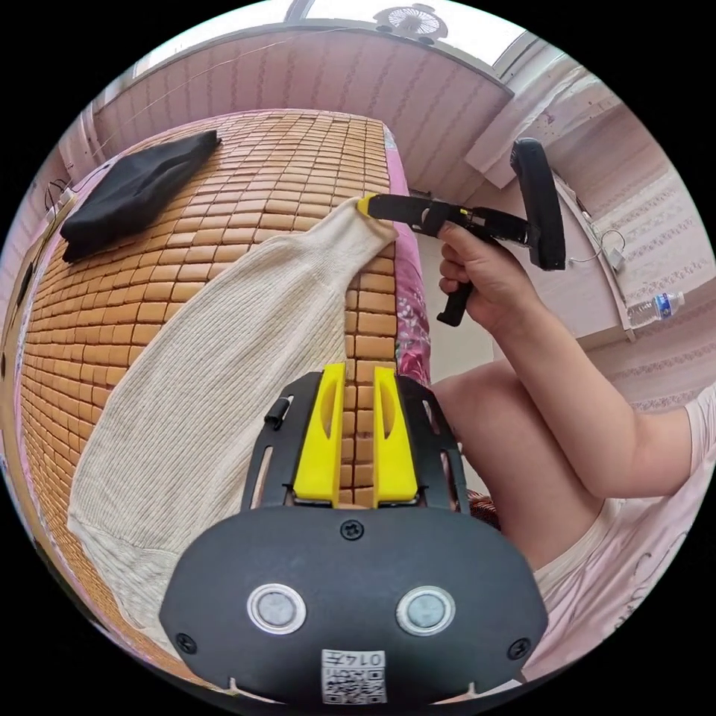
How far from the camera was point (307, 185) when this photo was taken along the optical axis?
232 millimetres

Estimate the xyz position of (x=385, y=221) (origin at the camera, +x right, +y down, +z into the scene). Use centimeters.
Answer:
(3.2, -19.6, 24.5)

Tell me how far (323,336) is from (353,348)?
3.2 centimetres

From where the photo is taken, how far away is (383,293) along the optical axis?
22.8 cm

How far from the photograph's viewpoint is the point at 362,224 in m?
0.235

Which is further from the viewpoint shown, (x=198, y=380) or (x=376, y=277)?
(x=376, y=277)

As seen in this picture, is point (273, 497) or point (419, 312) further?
point (419, 312)

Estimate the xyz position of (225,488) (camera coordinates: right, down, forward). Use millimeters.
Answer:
(-119, 108, 143)

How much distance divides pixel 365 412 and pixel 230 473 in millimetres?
137

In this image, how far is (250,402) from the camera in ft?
0.558

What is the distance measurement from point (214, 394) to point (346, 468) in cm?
14.1

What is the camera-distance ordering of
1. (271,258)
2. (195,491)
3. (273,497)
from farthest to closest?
(271,258), (195,491), (273,497)

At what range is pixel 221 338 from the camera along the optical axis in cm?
17.3

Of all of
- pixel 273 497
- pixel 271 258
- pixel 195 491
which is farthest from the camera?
pixel 271 258

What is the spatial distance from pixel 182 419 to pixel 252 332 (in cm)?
10.9

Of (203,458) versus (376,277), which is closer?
(203,458)

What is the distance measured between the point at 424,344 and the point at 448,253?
107 mm

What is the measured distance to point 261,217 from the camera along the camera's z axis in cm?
20.7

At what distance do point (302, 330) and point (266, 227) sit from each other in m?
0.148

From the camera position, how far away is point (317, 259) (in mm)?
212

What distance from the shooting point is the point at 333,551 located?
0.040 meters

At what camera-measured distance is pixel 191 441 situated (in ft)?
0.487

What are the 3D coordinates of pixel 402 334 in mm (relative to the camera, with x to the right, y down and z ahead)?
(44, -35, 226)
